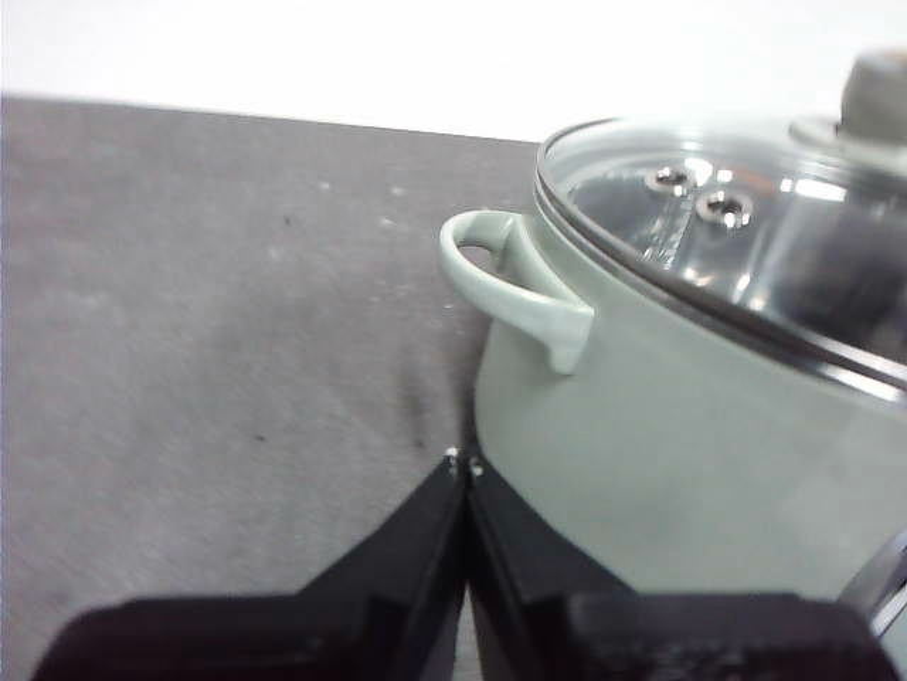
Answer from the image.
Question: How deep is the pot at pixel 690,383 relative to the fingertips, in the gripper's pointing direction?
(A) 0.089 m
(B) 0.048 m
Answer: (B)

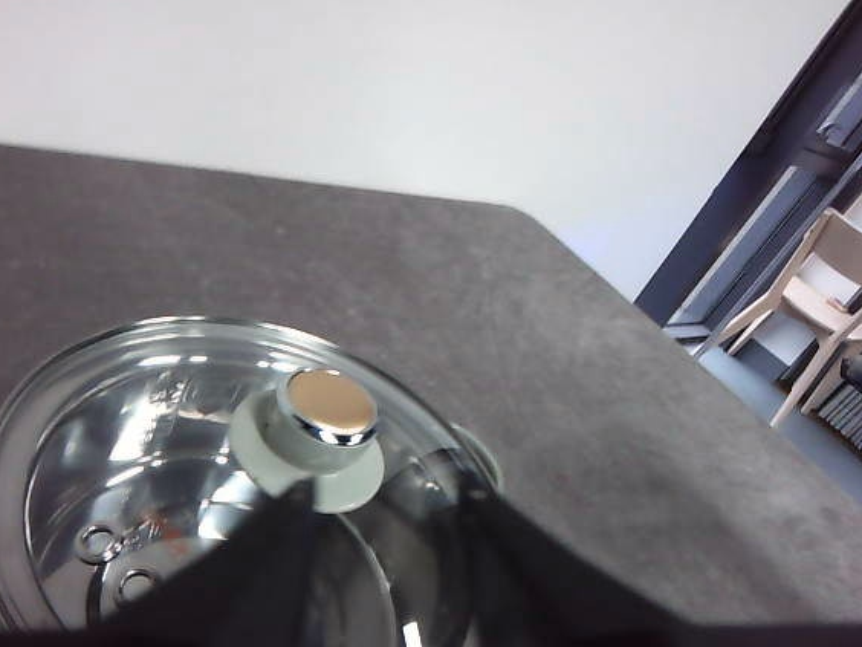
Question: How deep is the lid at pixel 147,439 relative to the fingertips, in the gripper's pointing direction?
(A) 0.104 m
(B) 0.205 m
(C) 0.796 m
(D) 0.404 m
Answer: (B)

